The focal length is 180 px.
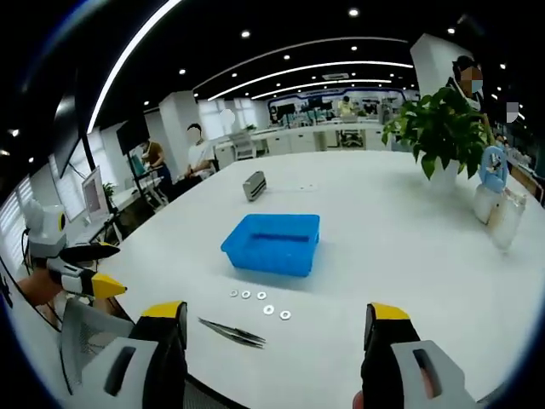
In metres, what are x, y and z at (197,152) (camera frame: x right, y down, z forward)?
(-0.998, -0.819, 2.086)

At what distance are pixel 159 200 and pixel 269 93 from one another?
4828 mm

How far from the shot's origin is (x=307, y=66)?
3147 millimetres

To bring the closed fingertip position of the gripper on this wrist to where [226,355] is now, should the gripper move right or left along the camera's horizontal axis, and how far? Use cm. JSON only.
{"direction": "left", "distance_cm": 7.2}

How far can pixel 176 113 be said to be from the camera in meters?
2.69

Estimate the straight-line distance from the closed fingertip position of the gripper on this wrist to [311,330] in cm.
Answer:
13.2

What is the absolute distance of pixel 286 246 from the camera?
1.190ft

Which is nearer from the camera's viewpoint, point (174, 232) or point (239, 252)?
point (239, 252)

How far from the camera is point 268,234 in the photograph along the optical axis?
0.41m

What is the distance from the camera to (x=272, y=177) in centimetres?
75.4

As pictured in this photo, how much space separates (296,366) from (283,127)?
4.99m

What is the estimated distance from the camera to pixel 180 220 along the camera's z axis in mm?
590

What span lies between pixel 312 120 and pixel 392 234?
189.97 inches

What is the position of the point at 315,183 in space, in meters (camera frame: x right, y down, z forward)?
(0.142, -0.114, 0.615)

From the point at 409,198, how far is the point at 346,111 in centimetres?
434.3

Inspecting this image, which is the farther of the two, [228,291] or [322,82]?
[322,82]

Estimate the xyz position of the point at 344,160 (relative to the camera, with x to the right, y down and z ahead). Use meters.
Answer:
(0.335, -0.267, 0.795)

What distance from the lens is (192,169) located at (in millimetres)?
2055

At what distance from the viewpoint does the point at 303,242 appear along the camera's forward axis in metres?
0.36

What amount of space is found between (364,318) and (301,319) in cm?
9.1

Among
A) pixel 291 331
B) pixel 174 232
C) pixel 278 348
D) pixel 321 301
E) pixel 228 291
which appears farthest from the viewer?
pixel 174 232

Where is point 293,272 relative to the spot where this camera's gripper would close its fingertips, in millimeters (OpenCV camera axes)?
(27, 33, 169)

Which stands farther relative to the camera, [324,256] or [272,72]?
[272,72]

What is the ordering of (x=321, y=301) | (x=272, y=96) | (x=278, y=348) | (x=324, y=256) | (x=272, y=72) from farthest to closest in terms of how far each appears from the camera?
1. (x=272, y=96)
2. (x=272, y=72)
3. (x=324, y=256)
4. (x=321, y=301)
5. (x=278, y=348)

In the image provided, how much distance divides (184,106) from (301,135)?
2.47 meters

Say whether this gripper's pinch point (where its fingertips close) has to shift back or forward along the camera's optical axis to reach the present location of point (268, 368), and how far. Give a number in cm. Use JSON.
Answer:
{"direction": "forward", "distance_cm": 4.2}

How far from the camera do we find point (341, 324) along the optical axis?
203 millimetres
